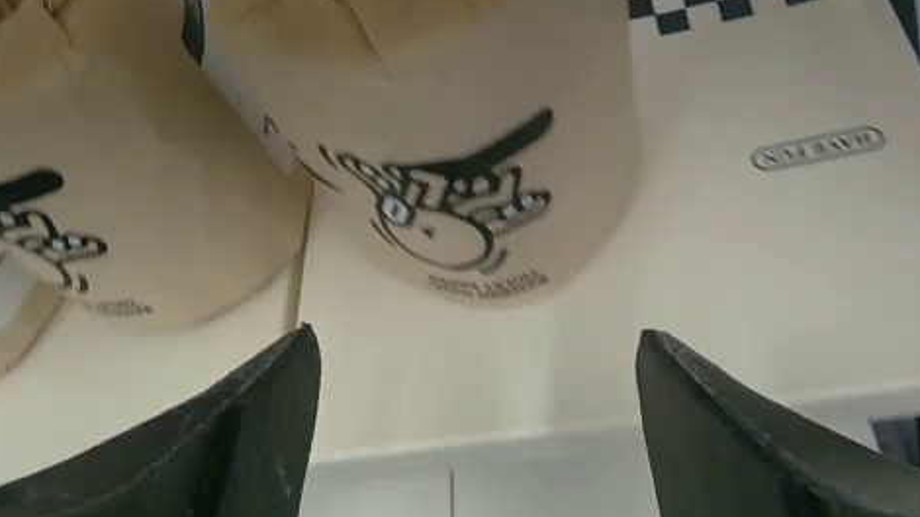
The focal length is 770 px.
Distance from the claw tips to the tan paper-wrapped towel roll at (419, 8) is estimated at 78 millimetres.
